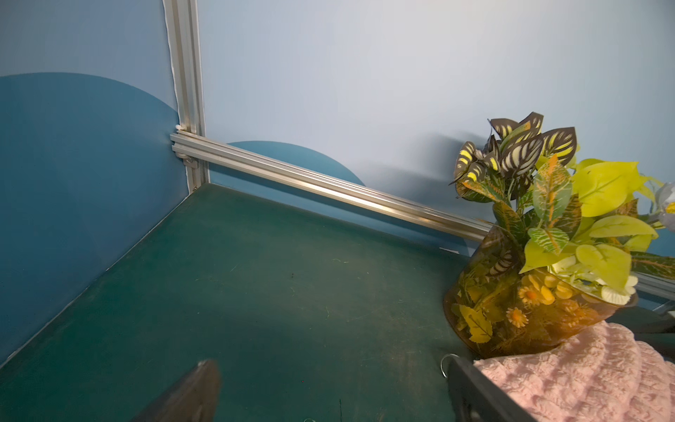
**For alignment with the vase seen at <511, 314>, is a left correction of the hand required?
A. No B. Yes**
A

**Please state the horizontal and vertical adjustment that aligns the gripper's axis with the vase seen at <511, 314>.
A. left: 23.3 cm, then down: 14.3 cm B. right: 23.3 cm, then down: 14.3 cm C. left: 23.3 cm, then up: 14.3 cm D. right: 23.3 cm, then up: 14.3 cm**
B

